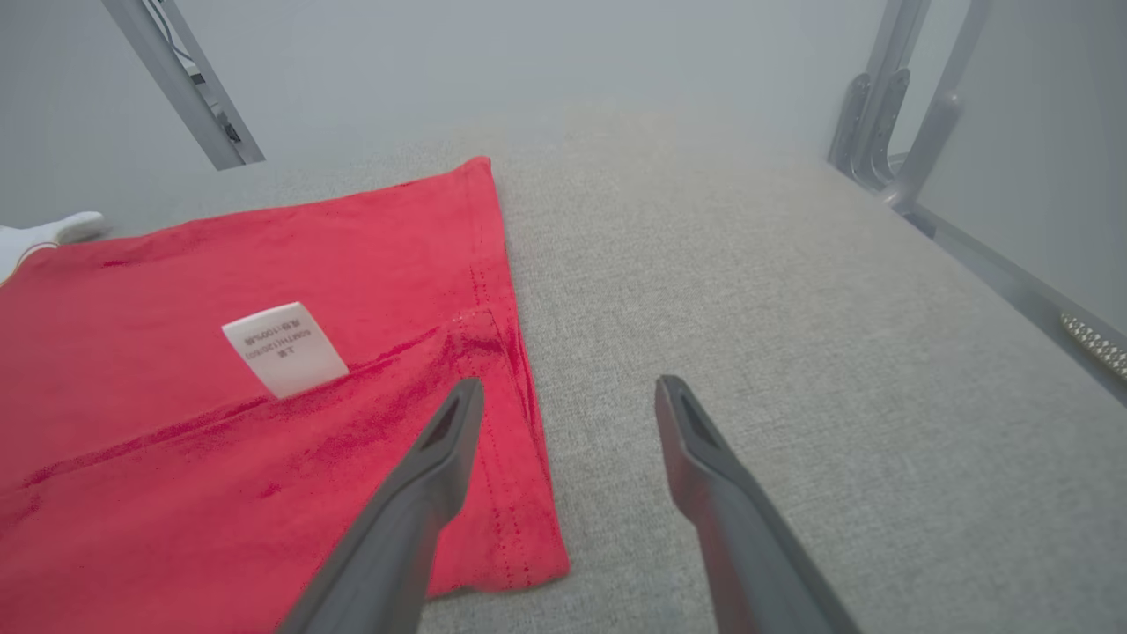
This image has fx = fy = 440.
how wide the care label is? Roughly 3 cm
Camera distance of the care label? Roughly 14 cm
